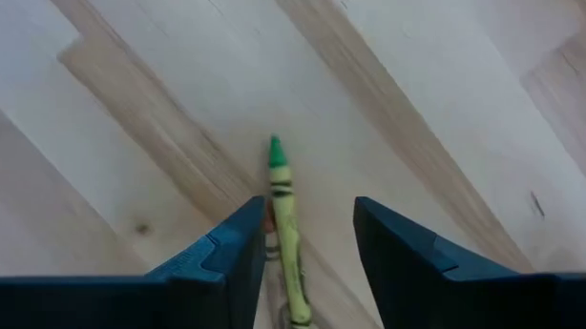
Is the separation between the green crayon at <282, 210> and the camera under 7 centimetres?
No
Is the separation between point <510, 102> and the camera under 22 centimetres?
Yes
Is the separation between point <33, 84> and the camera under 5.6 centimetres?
No
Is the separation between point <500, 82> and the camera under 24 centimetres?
Yes
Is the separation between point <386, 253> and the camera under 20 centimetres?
Yes
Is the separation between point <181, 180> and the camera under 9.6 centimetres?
No
